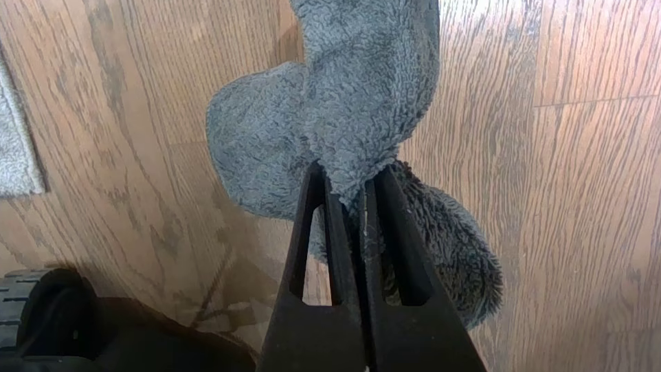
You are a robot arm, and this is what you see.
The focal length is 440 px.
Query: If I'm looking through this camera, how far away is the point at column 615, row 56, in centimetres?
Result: Depth: 44.8 centimetres.
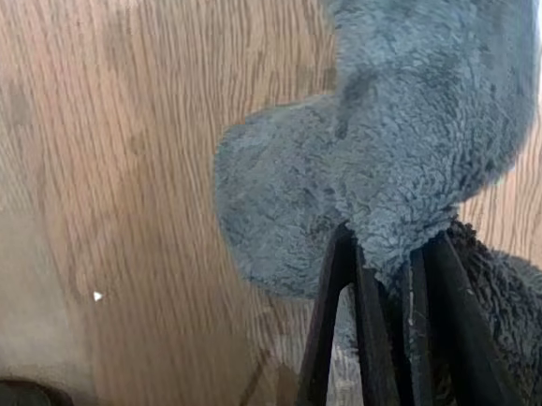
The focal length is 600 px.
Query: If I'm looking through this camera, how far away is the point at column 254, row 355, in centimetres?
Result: Depth: 52.6 centimetres.
